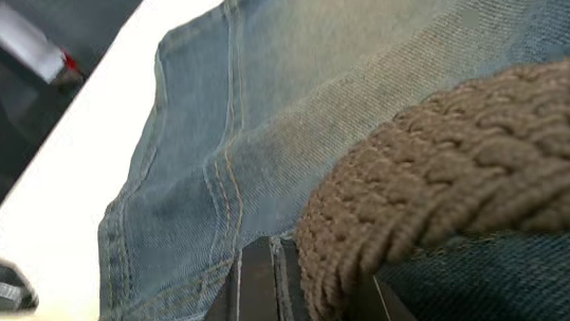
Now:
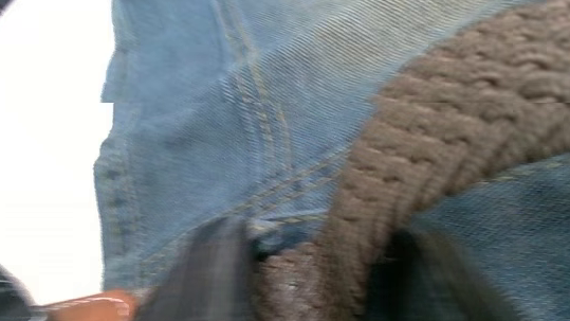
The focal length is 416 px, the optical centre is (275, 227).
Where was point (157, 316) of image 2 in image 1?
on the gripper
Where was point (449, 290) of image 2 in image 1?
on the gripper
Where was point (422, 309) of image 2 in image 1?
on the gripper
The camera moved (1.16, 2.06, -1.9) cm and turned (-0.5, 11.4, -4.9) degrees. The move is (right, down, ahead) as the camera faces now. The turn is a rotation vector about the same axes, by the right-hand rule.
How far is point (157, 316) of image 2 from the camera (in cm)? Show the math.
In image 1: it moves with the camera, so can't triangulate
Depth by eye ≈ 6.2 cm
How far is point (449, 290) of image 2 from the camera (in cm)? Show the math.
In image 1: it moves with the camera, so can't triangulate
Depth by eye ≈ 6.4 cm
